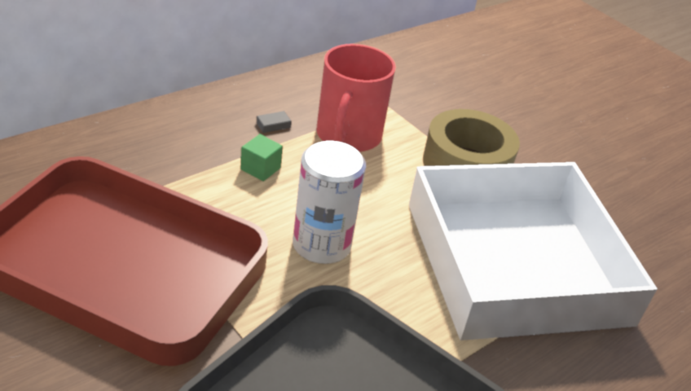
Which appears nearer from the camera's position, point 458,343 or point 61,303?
point 61,303

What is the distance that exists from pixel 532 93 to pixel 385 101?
0.993ft

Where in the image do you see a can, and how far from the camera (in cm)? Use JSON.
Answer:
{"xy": [327, 201], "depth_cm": 80.4}

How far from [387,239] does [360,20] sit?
0.713 m

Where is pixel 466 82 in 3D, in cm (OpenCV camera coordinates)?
(18.1, -16.8, 119.6)

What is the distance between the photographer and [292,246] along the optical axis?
2.893 feet

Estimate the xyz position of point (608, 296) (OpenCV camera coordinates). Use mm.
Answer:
(265, 102, 808)

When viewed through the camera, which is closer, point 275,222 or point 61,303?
point 61,303

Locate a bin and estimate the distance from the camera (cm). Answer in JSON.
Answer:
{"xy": [525, 251], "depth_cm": 91.8}

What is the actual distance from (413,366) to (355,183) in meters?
0.187

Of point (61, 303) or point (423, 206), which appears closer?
point (61, 303)

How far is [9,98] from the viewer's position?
116.0 cm

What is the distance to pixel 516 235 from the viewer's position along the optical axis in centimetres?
93.6

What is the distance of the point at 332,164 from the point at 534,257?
27.2 centimetres

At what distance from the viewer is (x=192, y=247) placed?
85.8cm

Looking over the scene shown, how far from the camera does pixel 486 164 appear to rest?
96.3 centimetres

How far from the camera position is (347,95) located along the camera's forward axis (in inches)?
37.67

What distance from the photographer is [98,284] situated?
2.631 feet

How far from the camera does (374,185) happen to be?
3.218ft
